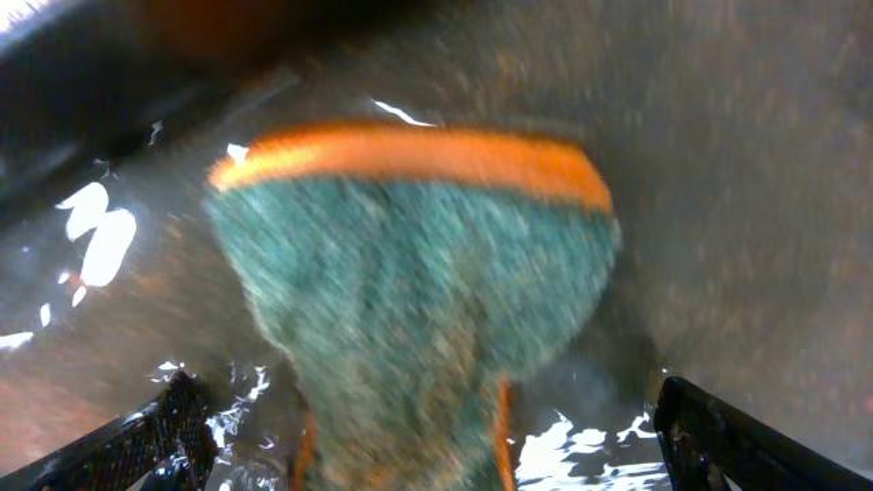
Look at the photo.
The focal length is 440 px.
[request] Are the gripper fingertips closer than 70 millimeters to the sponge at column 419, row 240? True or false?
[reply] True.
